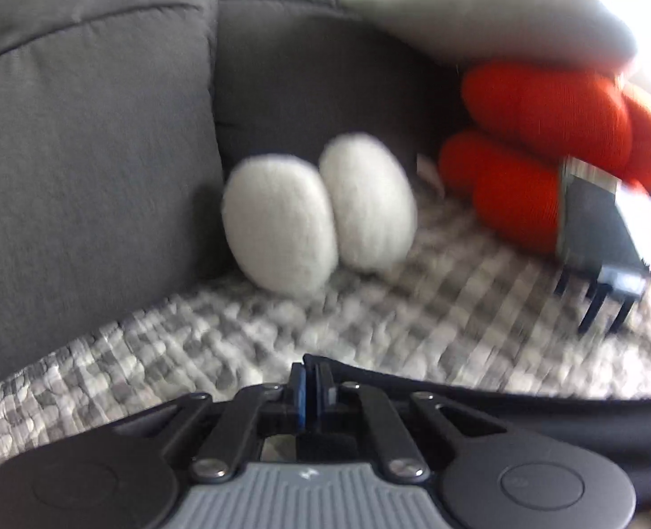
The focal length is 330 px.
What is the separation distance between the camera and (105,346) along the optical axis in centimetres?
21.8

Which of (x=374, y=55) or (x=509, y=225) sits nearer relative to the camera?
(x=509, y=225)

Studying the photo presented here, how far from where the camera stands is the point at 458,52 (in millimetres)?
360

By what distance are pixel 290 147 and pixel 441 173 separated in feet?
0.72

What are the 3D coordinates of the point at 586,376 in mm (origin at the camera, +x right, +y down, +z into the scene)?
(211, 83, 195)

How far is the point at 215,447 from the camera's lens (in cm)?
6.3

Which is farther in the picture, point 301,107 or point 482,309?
point 301,107

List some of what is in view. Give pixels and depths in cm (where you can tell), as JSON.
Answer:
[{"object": "small blue stand", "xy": [604, 241]}, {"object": "white plush pillow", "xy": [317, 214], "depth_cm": 22.9}, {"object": "orange knot cushion", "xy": [546, 125], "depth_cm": 27.7}, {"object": "quilt", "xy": [179, 348], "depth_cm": 22.5}]

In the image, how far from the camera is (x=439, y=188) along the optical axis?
0.42 m

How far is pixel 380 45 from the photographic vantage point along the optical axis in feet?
1.25

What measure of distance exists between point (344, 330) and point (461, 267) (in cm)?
12.0

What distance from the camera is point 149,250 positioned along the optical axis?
234 millimetres

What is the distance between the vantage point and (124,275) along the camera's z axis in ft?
0.73

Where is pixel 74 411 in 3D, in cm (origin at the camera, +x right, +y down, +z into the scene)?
(-17.6, 9.9, 16.8)

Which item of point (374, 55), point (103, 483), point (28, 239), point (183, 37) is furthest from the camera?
point (374, 55)

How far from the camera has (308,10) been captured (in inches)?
13.10

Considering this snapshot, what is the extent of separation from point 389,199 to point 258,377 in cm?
15.7

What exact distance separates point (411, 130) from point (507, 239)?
0.635 ft
